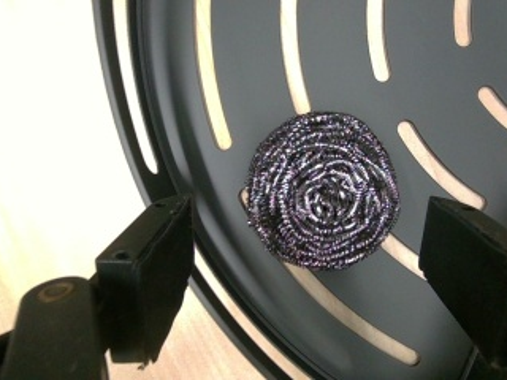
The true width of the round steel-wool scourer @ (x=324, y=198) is 0.056 metres.
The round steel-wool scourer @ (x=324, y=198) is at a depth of 0.126 metres.
